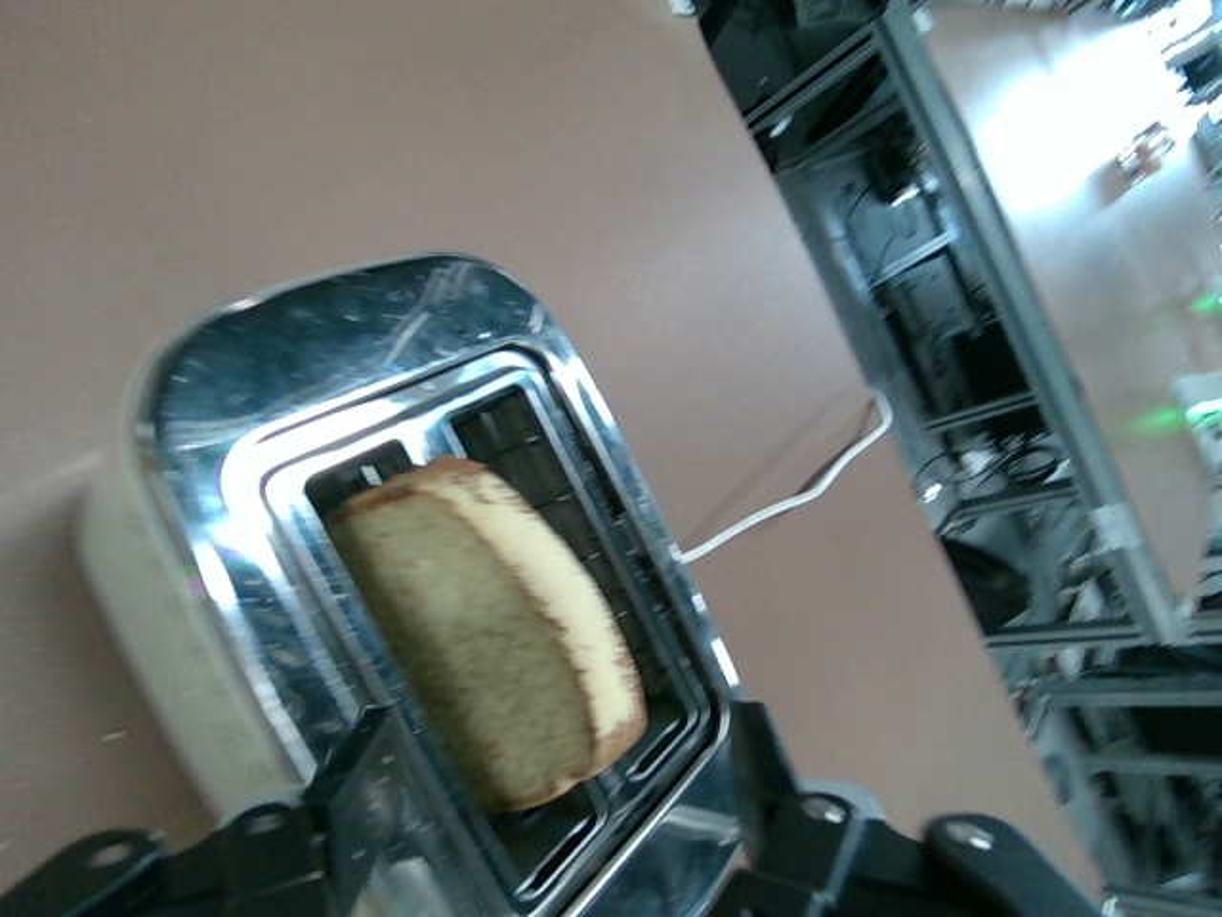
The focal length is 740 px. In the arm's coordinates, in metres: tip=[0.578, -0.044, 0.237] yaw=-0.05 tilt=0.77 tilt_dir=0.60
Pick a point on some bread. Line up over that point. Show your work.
Bread: pixel (491, 648)
Going straight down, the gripper lands at: (449, 727)
Error right in the picture ≈ 0.001 m
Error up in the picture ≈ 0.020 m
Picture right, in the arm's axes = (cos(yaw), sin(yaw)) = (cos(-0.05), sin(-0.05)) = (0.999, -0.050)
Picture up, in the arm's axes = (-sin(yaw), cos(yaw)) = (0.050, 0.999)
Move = error right × picture right + error up × picture up = 0.001 × (0.999, -0.050) + 0.020 × (0.050, 0.999) = (0.002, 0.020) m
Target = tip + move = (0.578, -0.044) + (0.002, 0.020) = (0.580, -0.024) m
Length of the move = √(0.002² + 0.020²) = 0.02010 m
Lined up to begin with (within 0.02 m)? 0.02010 ≥ 0.02, so no
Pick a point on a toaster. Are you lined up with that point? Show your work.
Toaster: pixel (287, 383)
Going straight down, the gripper lands at: (449, 727)
Error right in the picture ≈ -0.053 m
Error up in the picture ≈ 0.092 m
Picture right, in the arm's axes = (cos(yaw), sin(yaw)) = (cos(-0.05), sin(-0.05)) = (0.999, -0.050)
Picture up, in the arm's axes = (-sin(yaw), cos(yaw)) = (0.050, 0.999)
Move = error right × picture right + error up × picture up = -0.053 × (0.999, -0.050) + 0.092 × (0.050, 0.999) = (-0.048, 0.095) m
Target = tip + move = (0.578, -0.044) + (-0.048, 0.095) = (0.530, 0.051) m
Length of the move = √((-0.048)² + 0.095²) = 0.106 m
Lined up (within 0.02 m)? 0.106 ≥ 0.02, so no
